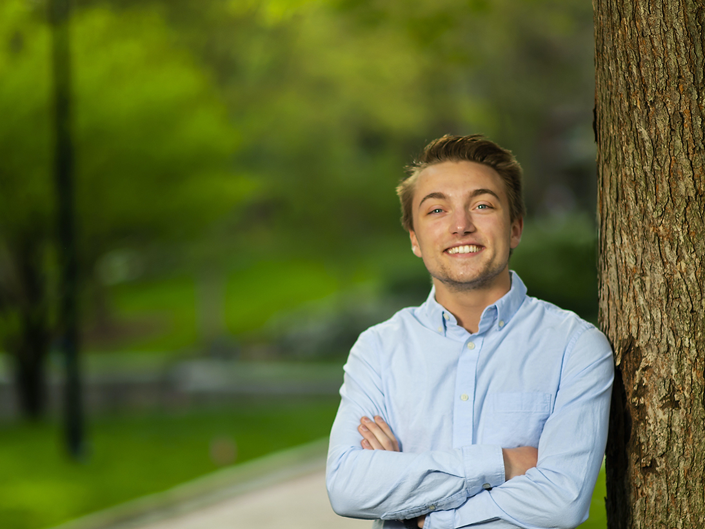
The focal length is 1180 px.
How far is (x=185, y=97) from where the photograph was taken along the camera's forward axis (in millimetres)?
17321

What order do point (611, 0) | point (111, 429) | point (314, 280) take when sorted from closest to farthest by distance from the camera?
point (611, 0)
point (111, 429)
point (314, 280)

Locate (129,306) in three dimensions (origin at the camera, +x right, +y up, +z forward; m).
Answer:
(-7.42, -1.39, 39.40)

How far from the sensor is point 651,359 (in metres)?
2.83

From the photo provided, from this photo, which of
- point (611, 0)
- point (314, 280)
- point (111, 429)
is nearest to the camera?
point (611, 0)

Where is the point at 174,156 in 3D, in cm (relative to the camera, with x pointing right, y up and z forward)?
(-252, 153, 1691)

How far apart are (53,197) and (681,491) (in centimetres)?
1416

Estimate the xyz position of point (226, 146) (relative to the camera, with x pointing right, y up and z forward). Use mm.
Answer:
(-1860, 1736, 17557)

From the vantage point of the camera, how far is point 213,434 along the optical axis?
51.2 ft

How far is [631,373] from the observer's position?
2.86 meters

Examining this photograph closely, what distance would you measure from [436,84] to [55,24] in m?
24.9

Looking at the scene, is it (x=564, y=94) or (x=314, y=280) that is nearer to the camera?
(x=564, y=94)

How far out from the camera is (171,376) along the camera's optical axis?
79.3 feet

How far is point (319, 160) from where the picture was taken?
3000 centimetres

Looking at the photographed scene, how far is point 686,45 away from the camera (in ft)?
9.25

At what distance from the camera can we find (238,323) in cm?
3466

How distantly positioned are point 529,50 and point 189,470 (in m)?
21.5

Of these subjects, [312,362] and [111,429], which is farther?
[312,362]

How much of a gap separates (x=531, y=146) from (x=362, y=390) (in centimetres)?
3481

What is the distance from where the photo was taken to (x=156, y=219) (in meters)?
17.2

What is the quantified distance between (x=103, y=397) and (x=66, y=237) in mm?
11412

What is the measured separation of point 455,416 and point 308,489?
9514 mm

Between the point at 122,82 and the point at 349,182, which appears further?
the point at 349,182
